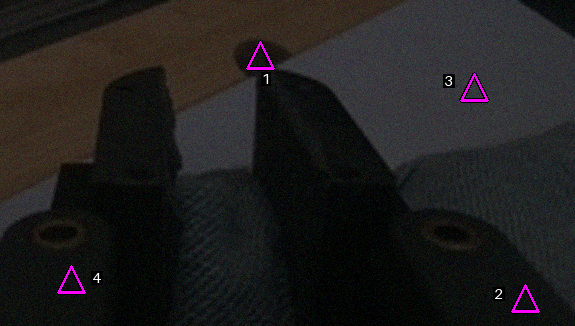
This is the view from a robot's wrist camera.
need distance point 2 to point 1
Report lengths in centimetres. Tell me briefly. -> roughly 44.1 cm
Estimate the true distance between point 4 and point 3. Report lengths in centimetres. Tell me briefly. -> Straight line: 48.5 cm.
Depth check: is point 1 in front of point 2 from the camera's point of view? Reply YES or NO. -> NO
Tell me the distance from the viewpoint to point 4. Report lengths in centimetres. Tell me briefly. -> The camera is 6.4 cm from point 4.
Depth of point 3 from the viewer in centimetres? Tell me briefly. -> 52.2 cm or so.
